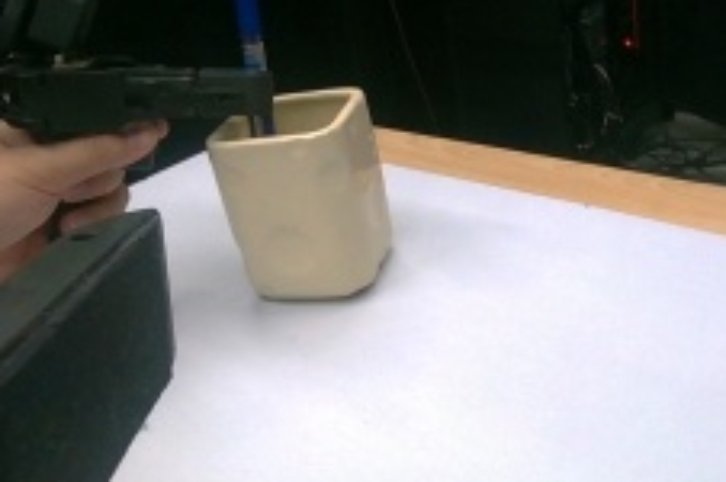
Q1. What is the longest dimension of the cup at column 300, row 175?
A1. 13.3 cm.

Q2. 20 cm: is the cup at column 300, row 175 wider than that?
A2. No.

